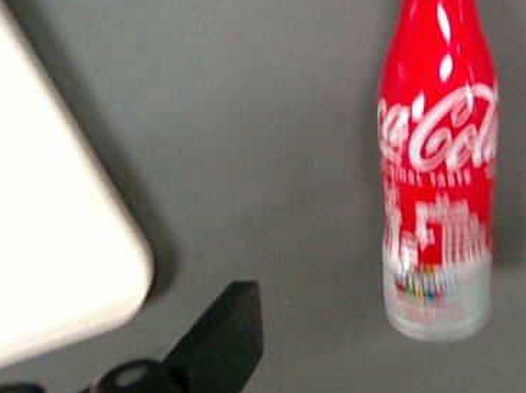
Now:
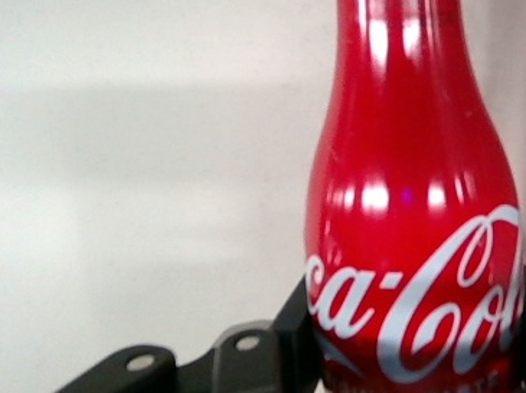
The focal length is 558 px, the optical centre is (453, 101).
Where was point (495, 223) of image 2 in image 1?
moved
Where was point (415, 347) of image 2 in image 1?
moved
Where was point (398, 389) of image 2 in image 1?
moved
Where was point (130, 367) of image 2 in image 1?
on the gripper
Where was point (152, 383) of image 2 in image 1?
on the gripper
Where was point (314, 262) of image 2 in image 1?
moved
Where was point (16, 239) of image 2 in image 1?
out of view
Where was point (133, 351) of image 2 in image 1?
on the gripper
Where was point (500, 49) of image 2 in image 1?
out of view
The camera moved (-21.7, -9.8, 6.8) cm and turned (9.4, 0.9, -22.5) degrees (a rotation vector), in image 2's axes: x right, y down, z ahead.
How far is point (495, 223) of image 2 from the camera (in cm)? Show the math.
In image 1: it moved, so can't triangulate
Depth ~ 11.9 cm
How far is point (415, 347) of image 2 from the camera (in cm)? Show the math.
In image 1: it moved, so can't triangulate
Depth ~ 11.5 cm
